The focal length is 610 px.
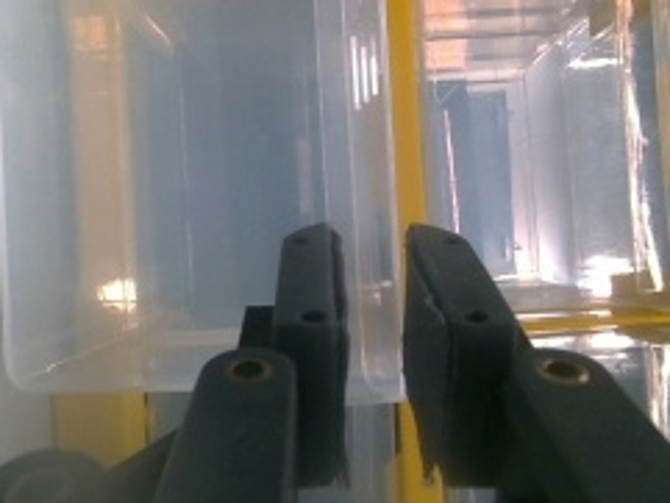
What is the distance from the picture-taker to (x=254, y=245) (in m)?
0.179

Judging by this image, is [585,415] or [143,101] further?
[143,101]

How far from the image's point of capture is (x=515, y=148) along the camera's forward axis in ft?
0.655

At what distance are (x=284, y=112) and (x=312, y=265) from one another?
0.093 meters

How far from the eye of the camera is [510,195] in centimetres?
20.0

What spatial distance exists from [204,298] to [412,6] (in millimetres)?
115

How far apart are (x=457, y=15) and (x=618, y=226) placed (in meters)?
0.087

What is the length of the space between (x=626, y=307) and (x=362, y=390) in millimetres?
139

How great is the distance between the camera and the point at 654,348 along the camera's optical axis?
0.195 metres

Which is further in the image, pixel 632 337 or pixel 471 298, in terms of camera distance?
pixel 632 337

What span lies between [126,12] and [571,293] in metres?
0.162

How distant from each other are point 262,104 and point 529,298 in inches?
4.15

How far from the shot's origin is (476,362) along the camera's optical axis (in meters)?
0.075

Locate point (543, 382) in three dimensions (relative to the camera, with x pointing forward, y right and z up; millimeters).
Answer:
(69, 23, -15)

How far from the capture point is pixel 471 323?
0.245 ft

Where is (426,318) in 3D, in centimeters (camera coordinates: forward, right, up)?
(8.4, 1.3, -0.9)

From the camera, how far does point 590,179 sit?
19.9 cm

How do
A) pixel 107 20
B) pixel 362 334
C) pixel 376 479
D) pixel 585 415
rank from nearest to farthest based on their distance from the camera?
pixel 585 415
pixel 362 334
pixel 107 20
pixel 376 479

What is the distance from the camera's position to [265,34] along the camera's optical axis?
0.168 m

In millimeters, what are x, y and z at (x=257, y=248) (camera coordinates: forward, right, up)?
(179, -23, 1)

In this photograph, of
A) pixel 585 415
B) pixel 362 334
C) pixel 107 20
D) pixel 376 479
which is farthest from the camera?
pixel 376 479

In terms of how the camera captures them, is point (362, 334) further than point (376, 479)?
No

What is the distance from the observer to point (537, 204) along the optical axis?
200 millimetres
